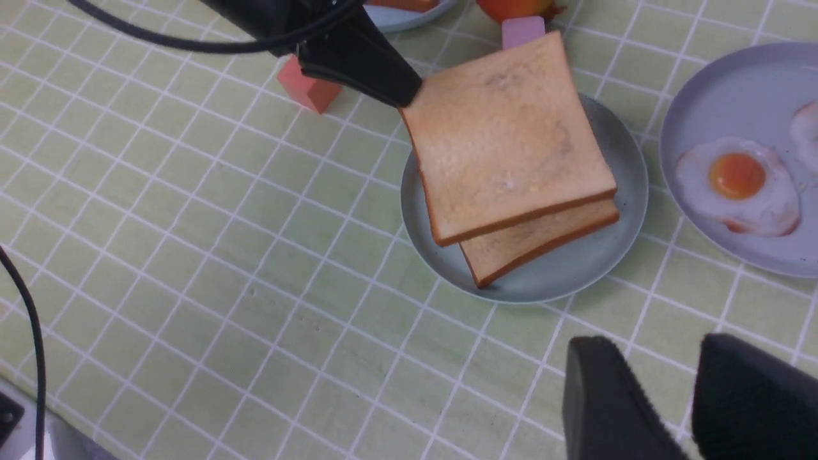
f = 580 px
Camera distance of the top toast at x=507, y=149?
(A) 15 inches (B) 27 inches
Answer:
A
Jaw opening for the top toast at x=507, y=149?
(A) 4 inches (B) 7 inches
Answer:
A
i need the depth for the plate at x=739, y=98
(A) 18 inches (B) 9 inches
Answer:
A
